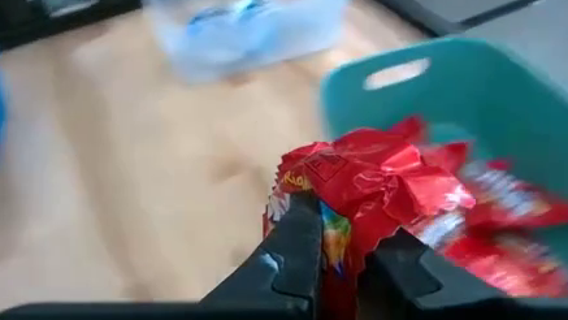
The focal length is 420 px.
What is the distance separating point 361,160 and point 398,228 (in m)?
0.025

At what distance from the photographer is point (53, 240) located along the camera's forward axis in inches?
12.01

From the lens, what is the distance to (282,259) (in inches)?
2.78

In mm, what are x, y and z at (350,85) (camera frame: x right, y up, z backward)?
(46, 52, -292)

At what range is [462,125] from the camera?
0.340m

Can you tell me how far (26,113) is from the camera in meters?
0.397

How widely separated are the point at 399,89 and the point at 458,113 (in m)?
0.060

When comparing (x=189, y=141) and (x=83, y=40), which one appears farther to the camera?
(x=83, y=40)

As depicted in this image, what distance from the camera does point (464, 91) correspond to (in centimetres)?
32.2

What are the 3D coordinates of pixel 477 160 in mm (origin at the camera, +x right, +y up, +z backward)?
(149, 0, -320)

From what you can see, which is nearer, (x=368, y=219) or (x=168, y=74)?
(x=368, y=219)

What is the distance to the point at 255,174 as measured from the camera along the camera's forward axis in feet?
1.089

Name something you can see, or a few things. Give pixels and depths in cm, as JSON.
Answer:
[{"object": "red packet", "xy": [371, 194], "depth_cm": 9.5}]

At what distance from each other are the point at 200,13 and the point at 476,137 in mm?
306

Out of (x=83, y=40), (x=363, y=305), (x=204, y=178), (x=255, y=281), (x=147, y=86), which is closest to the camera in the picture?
(x=255, y=281)

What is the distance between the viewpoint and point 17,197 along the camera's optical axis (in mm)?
332

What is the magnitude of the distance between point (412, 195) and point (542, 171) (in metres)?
0.242

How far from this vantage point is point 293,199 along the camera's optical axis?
101mm
